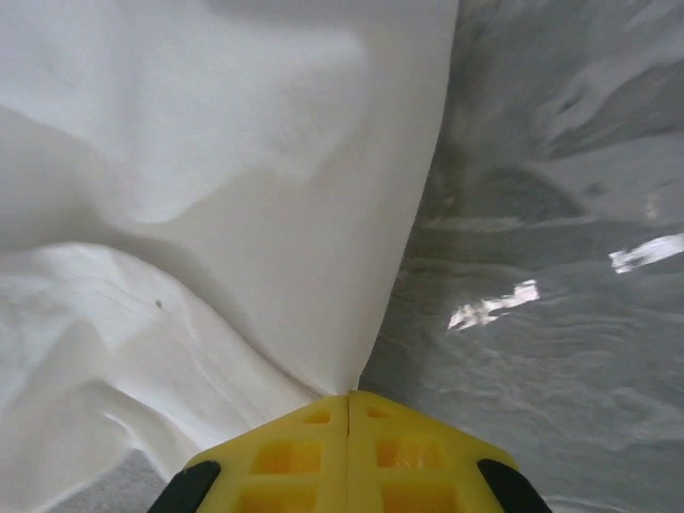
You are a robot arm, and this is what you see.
How far is the point at x=137, y=262 from me, looking through this camera? Report lengths in inches. Answer: 5.6 in
What's the depth of the point at x=122, y=49 in this frame? Report lengths in inches. Answer: 4.5 in
Under 10 in from the camera, the point at x=14, y=233? True or false? Answer: True
